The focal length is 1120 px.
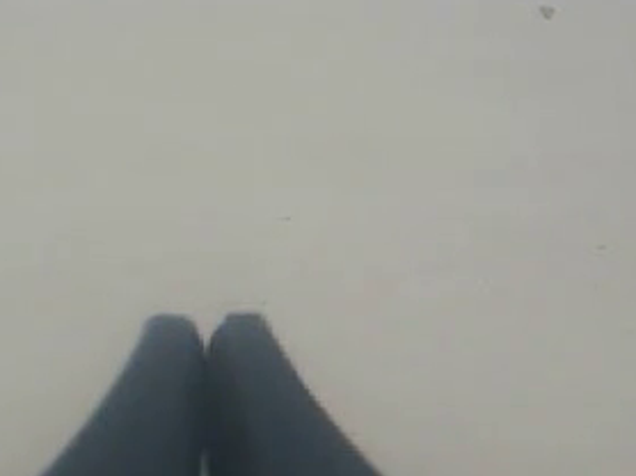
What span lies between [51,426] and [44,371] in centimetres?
2.2

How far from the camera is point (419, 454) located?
1.137 feet

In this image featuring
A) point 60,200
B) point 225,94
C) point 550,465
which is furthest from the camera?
point 225,94

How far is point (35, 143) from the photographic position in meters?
0.445

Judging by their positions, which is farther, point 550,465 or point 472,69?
point 472,69

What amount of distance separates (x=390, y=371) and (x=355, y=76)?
6.96 inches

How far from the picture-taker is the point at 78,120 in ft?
1.508

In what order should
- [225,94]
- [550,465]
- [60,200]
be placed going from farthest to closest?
[225,94], [60,200], [550,465]

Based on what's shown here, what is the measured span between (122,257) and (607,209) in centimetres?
18.7

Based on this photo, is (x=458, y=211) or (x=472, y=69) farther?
(x=472, y=69)

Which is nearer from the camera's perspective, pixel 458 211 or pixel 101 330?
pixel 101 330

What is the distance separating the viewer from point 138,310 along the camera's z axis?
1.244 feet

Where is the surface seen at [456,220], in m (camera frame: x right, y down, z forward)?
(0.052, -0.007, 0.431)

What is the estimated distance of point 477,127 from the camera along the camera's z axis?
18.93 inches

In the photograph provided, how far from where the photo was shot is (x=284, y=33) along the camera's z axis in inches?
20.75

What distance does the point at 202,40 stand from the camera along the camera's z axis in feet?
1.698

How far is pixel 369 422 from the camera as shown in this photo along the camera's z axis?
0.354 meters

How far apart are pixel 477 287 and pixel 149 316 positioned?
0.114 metres

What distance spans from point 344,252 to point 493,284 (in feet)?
0.173

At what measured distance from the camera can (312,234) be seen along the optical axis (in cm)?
41.8

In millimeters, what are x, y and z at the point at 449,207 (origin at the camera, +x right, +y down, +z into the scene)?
(50, -12, 436)

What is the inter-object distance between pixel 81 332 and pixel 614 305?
182 millimetres

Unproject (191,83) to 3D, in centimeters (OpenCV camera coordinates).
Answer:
(-5.5, -6.7, 48.7)
